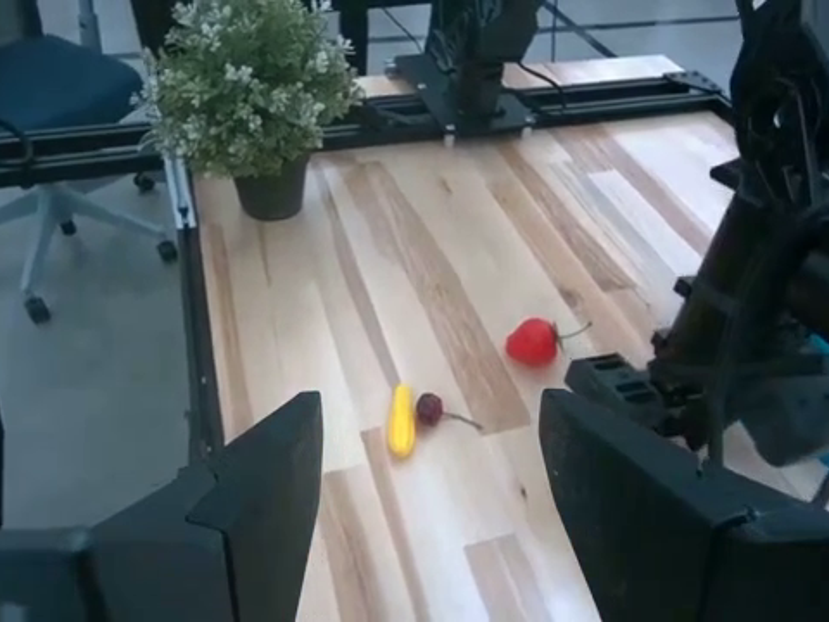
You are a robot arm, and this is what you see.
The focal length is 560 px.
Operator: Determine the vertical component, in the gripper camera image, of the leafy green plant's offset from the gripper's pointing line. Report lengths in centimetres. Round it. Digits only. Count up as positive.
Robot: +7
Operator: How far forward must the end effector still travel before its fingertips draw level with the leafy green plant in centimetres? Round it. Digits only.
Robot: 37
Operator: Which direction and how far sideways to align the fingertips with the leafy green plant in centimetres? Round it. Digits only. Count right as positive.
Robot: -11
